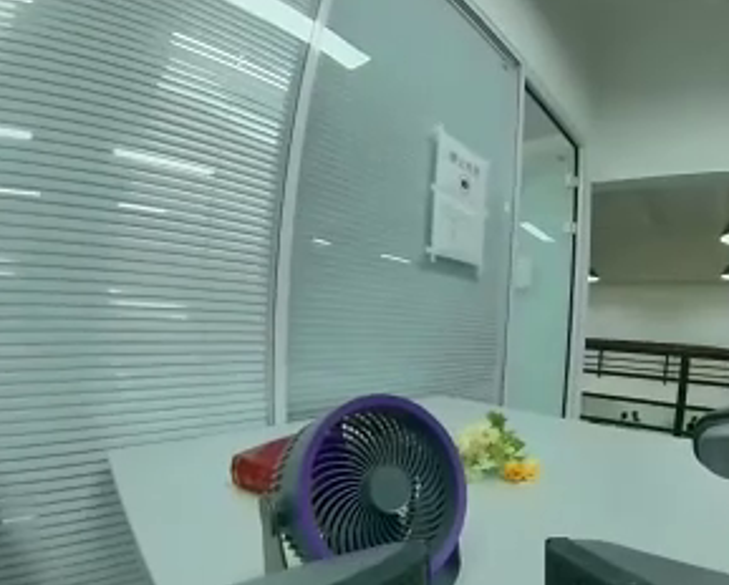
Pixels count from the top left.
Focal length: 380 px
Question: What's the difference between how far the spot at x=664, y=76 is and how far the spot at x=240, y=283 is from the camera? I need it in mm.
Answer: 1183 mm

Question: What's the difference between how far the spot at x=180, y=89 is and how far the fan at pixel x=377, y=480 is from the camera? I need it in mm.
Answer: 566 mm

Question: What's the difference between how far the spot at x=354, y=263 is and how far the spot at x=576, y=472 is from the camera? I need it in mm.
Answer: 593 mm

Question: Between the spot at x=639, y=210 and the spot at x=500, y=114, which is nearer the lens?
Answer: The spot at x=500, y=114

